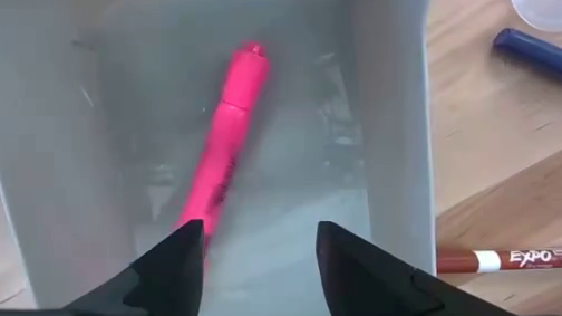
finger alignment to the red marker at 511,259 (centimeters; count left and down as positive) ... [-13.2, 4.7]
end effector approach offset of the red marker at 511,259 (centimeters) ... 6.2
